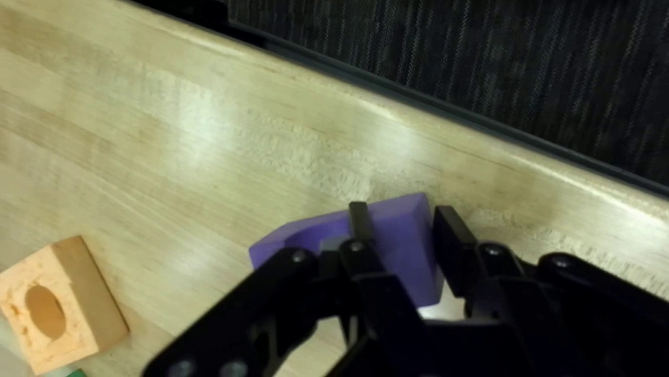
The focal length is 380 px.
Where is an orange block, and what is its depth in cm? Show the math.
Pixel: (73, 309)
Endpoints: (31, 254), (84, 356)
Apparent size = sqrt((84 - 31)^2 + (356 - 254)^2) = 115 px
Physical size ≈ 7.4 cm
Depth = focal length * physical size / apparent size = 380 * 7.4 / 115 = 24.5 cm
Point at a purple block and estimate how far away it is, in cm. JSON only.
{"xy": [400, 215], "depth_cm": 15.2}
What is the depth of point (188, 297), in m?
0.237
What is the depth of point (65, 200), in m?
0.258
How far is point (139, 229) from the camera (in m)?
0.241
